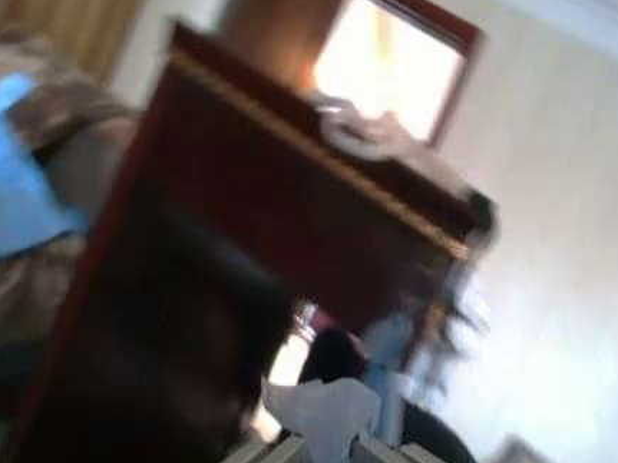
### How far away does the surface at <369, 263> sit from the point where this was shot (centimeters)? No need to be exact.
59 cm

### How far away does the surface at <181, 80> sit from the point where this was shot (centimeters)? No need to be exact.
67 cm

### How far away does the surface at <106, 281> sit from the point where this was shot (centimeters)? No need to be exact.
65 cm

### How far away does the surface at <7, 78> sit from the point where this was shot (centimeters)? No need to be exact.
118 cm

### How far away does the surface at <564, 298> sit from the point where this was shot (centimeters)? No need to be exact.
241 cm

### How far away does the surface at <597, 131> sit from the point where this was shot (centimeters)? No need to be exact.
233 cm

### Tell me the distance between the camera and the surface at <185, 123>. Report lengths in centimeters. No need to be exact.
66 cm

